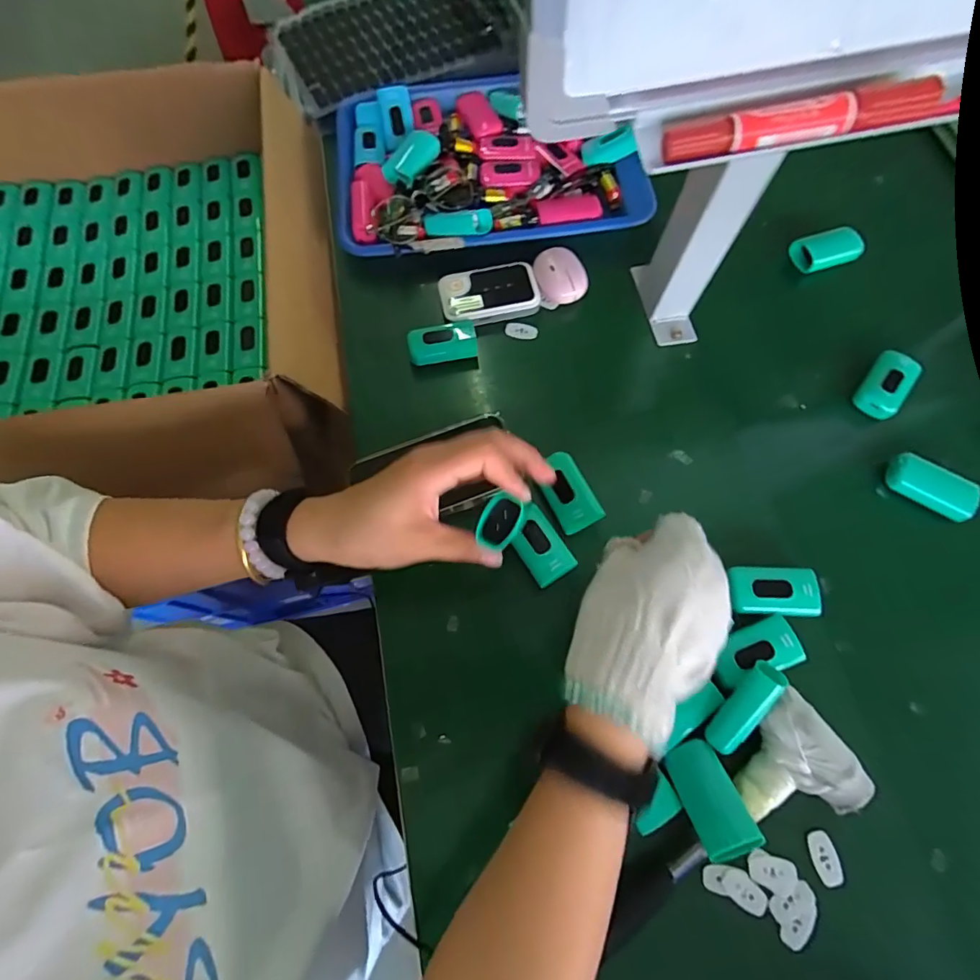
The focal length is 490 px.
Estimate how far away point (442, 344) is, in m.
0.467
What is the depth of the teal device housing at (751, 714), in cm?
33.6
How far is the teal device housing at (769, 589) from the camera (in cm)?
38.2
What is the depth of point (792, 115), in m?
0.254
